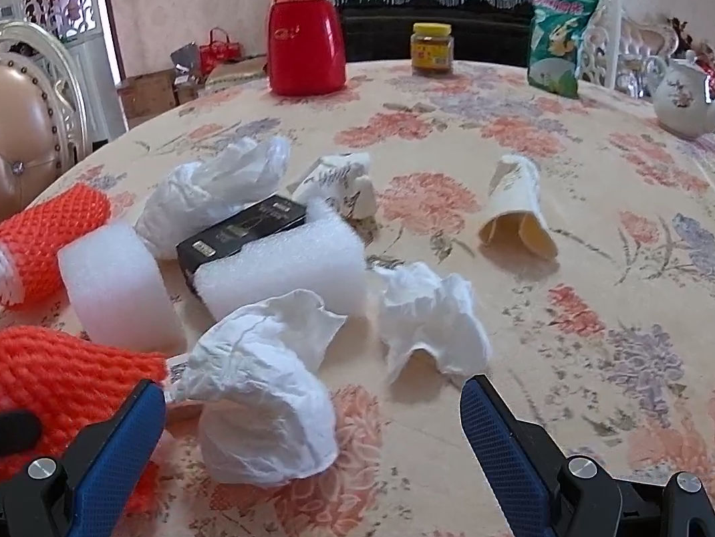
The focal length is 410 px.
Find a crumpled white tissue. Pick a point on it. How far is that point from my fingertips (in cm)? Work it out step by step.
Where the fingertips would meet: at (317, 389), depth ≈ 12.9 cm
Crumpled white tissue: at (265, 402), depth ≈ 14.0 cm
Ahead = object depth − fingertip depth = 14.0 − 12.9 = 1.1 cm
Right of the fingertips ≈ -1.8 cm
Down from the fingertips ≈ 0.8 cm
Straight-line distance = √(ahead² + right² + down²) = √(1.1² + (-1.8)² + 0.8²) = 2.3 cm
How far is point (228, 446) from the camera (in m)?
0.142
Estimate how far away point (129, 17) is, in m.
3.292
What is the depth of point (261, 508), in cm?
15.5
